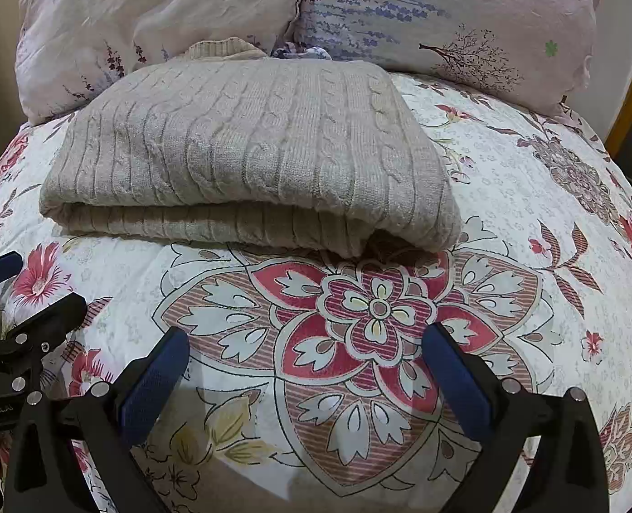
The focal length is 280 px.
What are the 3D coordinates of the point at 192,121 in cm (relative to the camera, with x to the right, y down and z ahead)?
(-5.3, -5.9, 10.2)

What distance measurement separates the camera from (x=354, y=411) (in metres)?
0.09

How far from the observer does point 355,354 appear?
9.7cm

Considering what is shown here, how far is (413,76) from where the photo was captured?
0.26 metres

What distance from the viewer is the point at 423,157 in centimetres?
10.2

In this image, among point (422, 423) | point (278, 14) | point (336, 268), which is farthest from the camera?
point (278, 14)

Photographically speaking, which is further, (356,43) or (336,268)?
(356,43)

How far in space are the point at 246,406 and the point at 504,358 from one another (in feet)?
0.34

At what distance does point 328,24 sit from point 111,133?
10.05 inches

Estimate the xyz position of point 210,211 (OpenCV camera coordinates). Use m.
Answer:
(-0.047, -0.020, 0.116)

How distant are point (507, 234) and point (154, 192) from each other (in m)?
0.18

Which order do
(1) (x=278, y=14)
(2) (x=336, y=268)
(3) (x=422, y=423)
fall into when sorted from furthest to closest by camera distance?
(1) (x=278, y=14) > (2) (x=336, y=268) > (3) (x=422, y=423)

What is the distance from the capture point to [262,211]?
0.11 metres

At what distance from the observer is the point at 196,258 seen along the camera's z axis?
0.394 ft

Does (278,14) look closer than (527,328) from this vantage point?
No

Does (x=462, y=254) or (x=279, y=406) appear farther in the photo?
(x=462, y=254)

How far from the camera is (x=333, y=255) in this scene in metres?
0.12

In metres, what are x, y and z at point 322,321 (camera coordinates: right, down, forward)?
(0.002, 0.025, 0.105)

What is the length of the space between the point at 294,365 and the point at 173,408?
50 mm

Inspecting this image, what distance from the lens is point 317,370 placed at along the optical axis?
0.09 meters

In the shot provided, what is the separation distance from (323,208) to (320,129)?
0.119 feet

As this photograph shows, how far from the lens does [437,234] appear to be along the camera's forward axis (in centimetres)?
10.3
